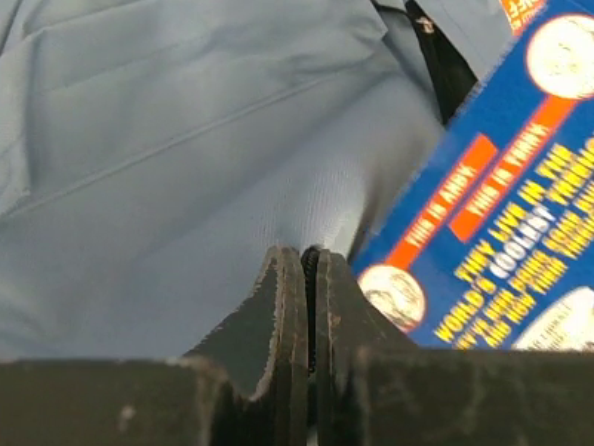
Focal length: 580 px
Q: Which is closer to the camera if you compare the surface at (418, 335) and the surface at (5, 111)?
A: the surface at (418, 335)
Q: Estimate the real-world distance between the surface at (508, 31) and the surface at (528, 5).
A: 2 in
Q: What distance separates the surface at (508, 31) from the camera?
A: 13 in
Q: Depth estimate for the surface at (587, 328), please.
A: 6 in
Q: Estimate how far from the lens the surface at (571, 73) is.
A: 6 in
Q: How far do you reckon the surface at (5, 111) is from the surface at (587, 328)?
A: 9 in
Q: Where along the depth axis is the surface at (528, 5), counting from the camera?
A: 14 in
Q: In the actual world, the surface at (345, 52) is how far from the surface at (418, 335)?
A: 8 in
